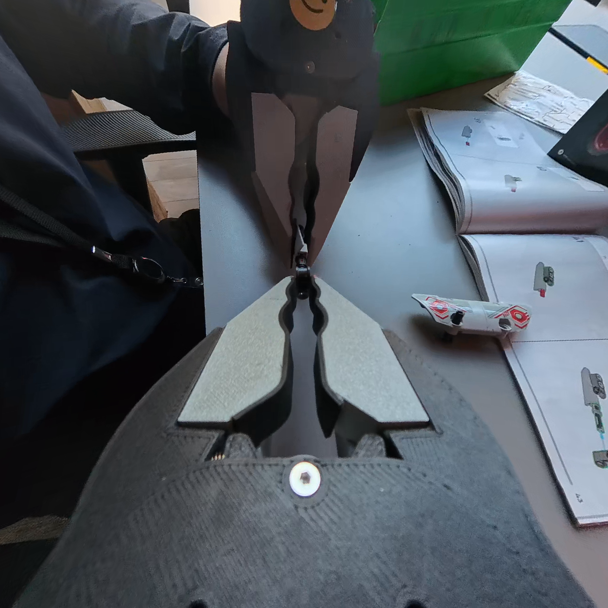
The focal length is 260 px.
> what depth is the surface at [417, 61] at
Approx. 27.5 centimeters.
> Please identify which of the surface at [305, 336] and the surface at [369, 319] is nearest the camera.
The surface at [369, 319].
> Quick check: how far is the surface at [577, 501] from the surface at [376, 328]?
Approx. 16.0 centimeters.
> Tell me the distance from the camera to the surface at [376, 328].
Approx. 9.6 centimeters.
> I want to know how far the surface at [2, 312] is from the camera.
Approx. 16.1 centimeters.
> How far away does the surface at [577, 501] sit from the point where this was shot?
Approx. 13.7 centimeters.
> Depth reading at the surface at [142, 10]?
Approx. 22.5 centimeters.
